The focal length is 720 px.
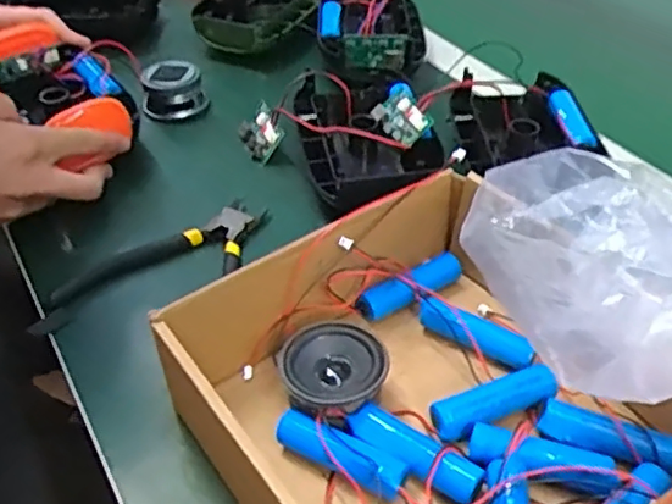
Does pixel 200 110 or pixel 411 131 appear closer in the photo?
pixel 411 131

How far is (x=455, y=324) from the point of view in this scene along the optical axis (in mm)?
393

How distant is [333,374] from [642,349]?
199 mm

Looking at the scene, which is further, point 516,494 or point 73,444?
point 73,444

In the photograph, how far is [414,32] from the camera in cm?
66.0

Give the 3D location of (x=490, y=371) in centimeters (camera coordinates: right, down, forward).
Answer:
(8.2, 6.3, 38.2)

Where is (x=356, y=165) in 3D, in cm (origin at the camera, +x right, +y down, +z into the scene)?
(1.6, -6.6, 55.1)

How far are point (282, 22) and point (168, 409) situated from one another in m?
0.407

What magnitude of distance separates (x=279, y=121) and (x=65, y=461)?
0.970 ft

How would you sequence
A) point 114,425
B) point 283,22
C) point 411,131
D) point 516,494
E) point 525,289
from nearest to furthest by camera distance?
point 525,289, point 516,494, point 114,425, point 411,131, point 283,22

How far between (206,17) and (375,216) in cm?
36.0

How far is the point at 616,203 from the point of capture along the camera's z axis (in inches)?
12.20

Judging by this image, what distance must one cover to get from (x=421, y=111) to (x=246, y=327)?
0.723ft

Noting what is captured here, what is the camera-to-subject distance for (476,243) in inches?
12.30

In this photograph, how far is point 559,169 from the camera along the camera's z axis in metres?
0.394

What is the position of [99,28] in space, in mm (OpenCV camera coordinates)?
(-231, -218, 706)

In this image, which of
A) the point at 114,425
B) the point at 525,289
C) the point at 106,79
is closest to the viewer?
the point at 525,289

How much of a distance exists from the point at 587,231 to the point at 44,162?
341mm

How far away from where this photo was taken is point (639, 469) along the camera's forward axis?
1.114 feet

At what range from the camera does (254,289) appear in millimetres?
379

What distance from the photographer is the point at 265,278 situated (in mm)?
380

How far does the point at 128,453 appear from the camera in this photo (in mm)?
384

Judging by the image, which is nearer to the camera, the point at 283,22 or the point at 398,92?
the point at 398,92
